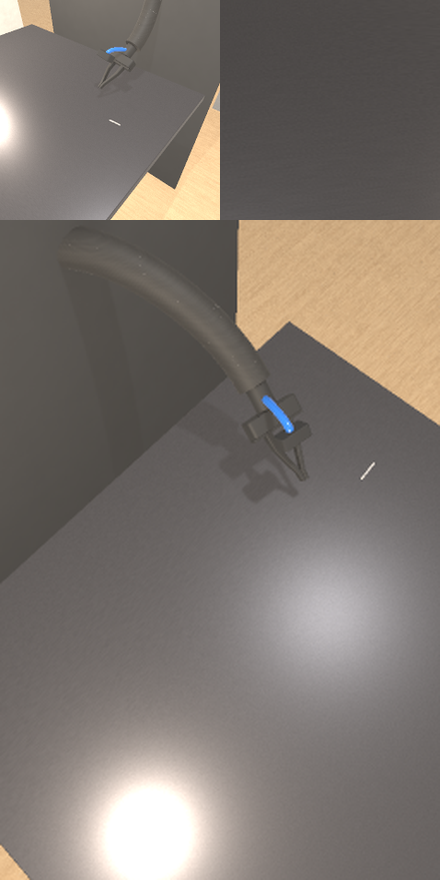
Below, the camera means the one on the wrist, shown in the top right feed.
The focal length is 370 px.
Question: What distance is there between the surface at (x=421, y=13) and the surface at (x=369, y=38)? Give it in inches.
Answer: 2.5 inches

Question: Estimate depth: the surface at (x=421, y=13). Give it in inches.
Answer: 11.3 inches

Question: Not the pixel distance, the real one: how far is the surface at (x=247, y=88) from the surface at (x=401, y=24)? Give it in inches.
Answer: 5.1 inches

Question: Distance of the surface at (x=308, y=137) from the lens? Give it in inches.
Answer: 7.5 inches

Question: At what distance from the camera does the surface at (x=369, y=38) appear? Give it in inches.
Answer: 10.1 inches

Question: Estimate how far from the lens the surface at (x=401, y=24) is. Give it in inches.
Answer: 10.8 inches

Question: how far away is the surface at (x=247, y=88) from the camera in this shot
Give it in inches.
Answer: 8.4 inches

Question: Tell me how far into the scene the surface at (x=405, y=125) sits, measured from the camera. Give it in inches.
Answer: 8.0 inches

